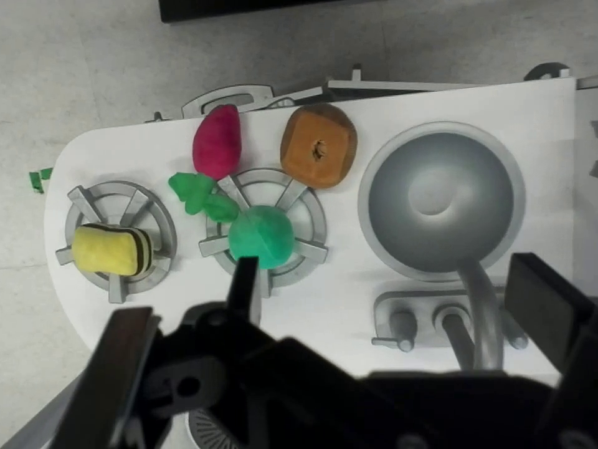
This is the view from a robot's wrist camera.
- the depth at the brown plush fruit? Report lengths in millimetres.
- 427 mm.
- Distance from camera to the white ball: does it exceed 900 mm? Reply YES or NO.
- Not in the image.
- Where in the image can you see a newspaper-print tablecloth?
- Can't see any newspaper-print tablecloth.
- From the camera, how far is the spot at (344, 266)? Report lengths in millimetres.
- 497 mm.
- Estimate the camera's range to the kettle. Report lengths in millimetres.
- Kettle not visible.
